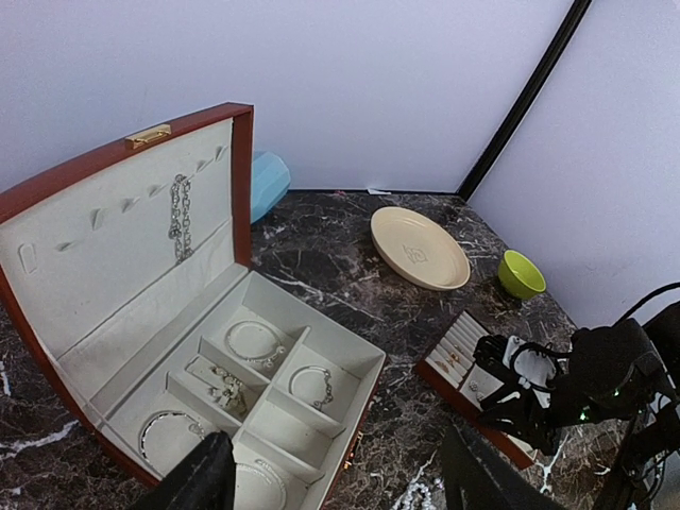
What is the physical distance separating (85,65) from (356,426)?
492 mm

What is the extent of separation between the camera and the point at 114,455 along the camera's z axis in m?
0.239

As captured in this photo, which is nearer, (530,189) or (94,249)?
(94,249)

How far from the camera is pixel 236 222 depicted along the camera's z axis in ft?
1.146

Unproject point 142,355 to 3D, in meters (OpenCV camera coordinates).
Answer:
(-0.152, 0.080, 0.262)

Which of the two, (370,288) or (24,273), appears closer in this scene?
(24,273)

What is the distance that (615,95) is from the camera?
61.4cm

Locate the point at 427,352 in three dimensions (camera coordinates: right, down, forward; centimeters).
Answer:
(12.7, 12.6, 45.8)

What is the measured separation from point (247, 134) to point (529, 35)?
76.4cm

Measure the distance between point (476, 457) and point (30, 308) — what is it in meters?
0.221

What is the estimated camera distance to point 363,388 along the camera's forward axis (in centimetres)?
35.2

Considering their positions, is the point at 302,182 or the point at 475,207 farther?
the point at 475,207

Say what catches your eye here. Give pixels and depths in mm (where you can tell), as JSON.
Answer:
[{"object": "box lid", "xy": [117, 239], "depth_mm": 212}, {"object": "green bowl", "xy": [521, 272]}]

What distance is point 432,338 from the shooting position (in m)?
0.499

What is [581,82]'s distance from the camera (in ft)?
2.226

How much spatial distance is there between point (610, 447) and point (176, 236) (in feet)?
2.423

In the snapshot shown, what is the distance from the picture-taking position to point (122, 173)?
0.197 m

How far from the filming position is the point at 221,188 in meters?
0.313
